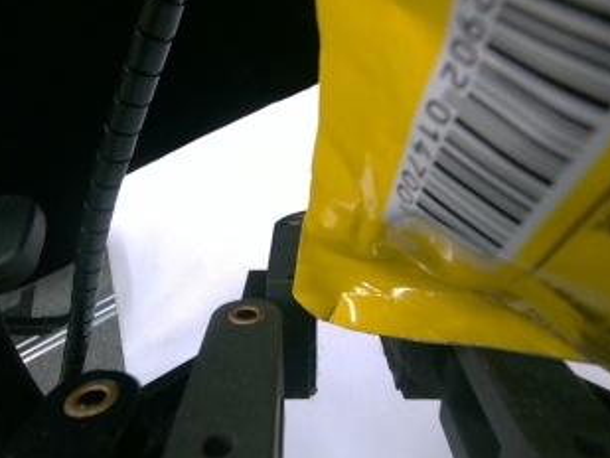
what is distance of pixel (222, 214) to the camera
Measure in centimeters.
The range from the camera to pixel (222, 214) is 31 centimeters.

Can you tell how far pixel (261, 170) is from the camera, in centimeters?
The range from the camera to pixel (261, 170) is 34 centimeters.

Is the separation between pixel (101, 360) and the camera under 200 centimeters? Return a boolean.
true

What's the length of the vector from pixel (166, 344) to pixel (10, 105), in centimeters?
The vector from pixel (166, 344) to pixel (10, 105) has a length of 56 centimeters.

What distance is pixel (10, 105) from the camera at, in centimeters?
Looking through the camera, pixel (10, 105) is about 62 centimeters away.

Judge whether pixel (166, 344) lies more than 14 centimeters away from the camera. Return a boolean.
true

